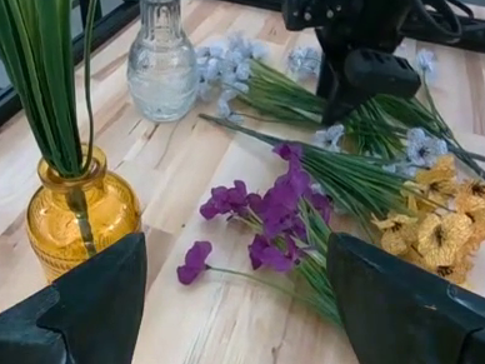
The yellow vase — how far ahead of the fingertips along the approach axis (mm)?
about 92 millimetres
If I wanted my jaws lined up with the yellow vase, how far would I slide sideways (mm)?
left by 69 millimetres
